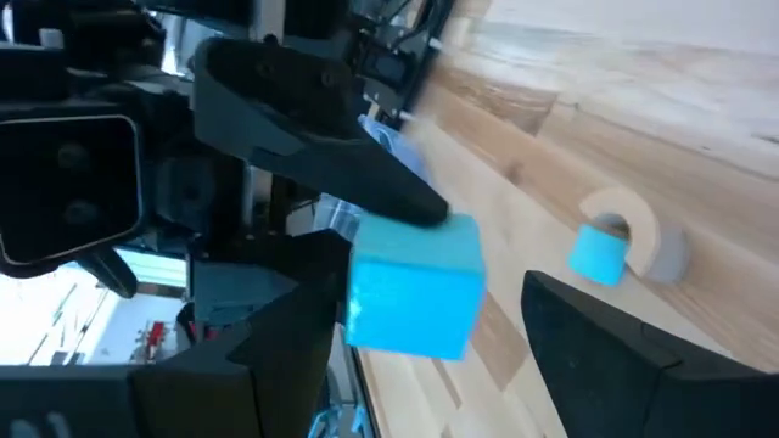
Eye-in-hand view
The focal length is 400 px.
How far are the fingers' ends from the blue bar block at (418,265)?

2.0 centimetres

